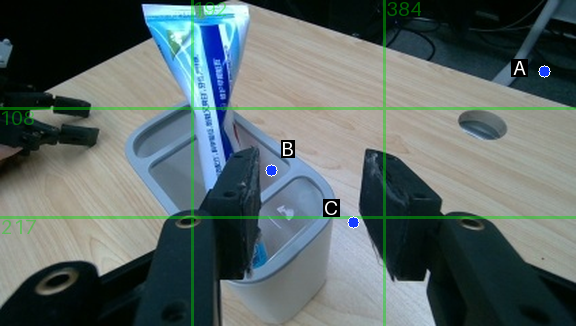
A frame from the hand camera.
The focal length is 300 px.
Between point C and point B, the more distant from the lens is point C.
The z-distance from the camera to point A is 51.6 inches.
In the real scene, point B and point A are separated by 65.2 inches, point to point.
